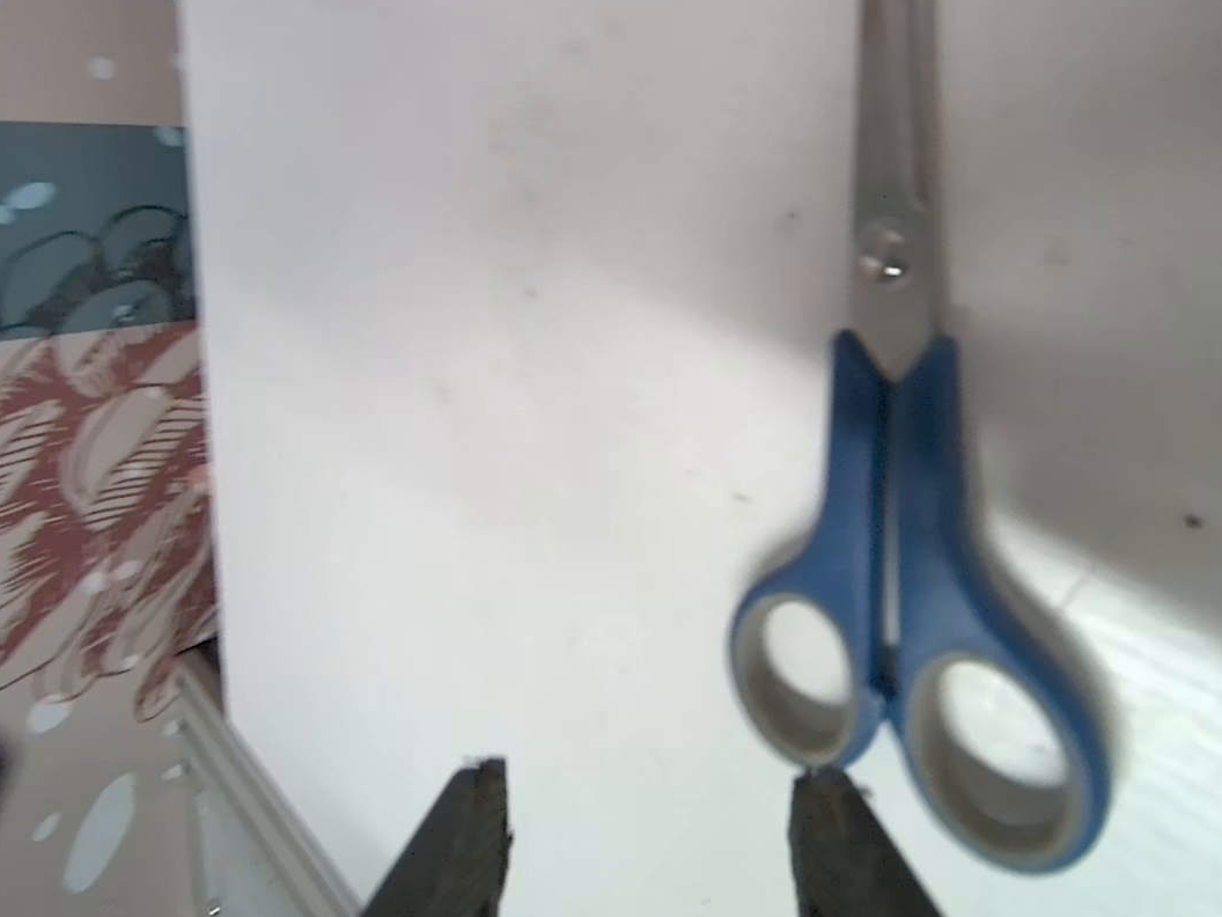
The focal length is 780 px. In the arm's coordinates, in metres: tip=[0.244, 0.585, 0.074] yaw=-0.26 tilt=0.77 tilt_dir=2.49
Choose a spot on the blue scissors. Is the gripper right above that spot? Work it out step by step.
Blue scissors: at (910, 516)
Where the gripper would land: (834, 640)
Error right in the picture ~ 0.013 m
Error up in the picture ~ 0.025 m
Picture right, in the arm's axes = (cos(yaw), sin(yaw)) = (cos(-0.26), sin(-0.26)) = (0.966, -0.257)
Picture up, in the arm's axes = (-sin(yaw), cos(yaw)) = (0.257, 0.966)
Move = error right * picture right + error up * picture up = 0.013 * (0.966, -0.257) + 0.025 * (0.257, 0.966) = (0.019, 0.021) m
Goal = tip + move = (0.244, 0.585) + (0.019, 0.021) = (0.263, 0.606) m
Distance to move = sqrt(0.019**2 + 0.021**2) = 0.028 m
Lined up (within 0.02 m)? 0.028 >= 0.02, so no
